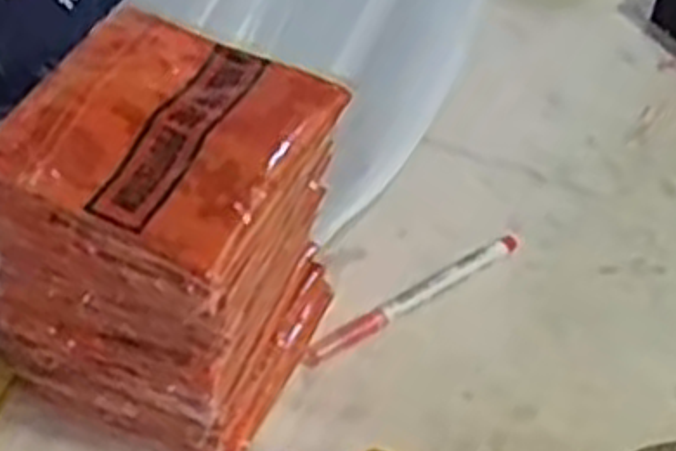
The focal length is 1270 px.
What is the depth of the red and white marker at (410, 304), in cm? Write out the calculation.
Edge pixels: (305, 362), (519, 238)
Real size across the line of sight ~ 13.4 cm
Size in the image = sqrt((519 - 305)**2 + (362 - 238)**2) = 247 px
Depth = focal length * real size / size in the image = 1270 * 13.4 / 247 = 68.9 cm
